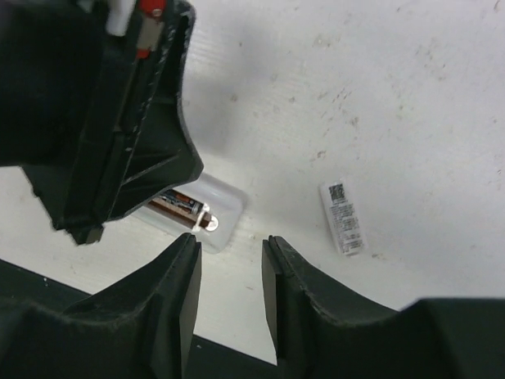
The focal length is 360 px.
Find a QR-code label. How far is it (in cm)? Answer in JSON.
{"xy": [337, 191], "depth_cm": 26.9}
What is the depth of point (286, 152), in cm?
27.0
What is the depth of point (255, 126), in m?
0.27
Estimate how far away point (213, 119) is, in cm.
27.1
